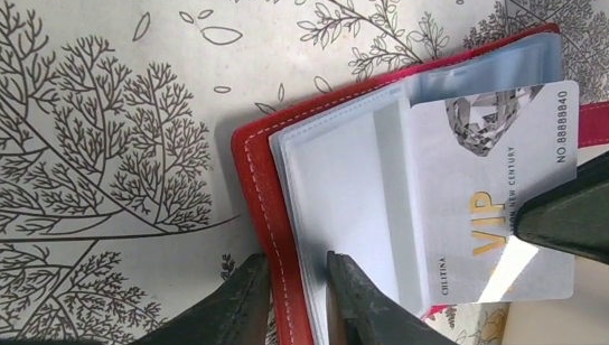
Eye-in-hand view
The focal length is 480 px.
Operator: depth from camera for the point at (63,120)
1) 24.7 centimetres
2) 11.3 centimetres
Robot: 2
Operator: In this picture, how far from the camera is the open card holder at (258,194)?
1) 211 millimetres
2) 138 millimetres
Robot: 2
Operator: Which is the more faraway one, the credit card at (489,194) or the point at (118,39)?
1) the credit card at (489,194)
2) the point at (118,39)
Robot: 1
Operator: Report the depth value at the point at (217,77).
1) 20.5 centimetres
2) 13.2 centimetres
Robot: 2
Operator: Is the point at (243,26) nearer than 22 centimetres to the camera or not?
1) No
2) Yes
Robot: 2
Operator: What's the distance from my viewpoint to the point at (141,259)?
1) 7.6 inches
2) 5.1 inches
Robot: 2
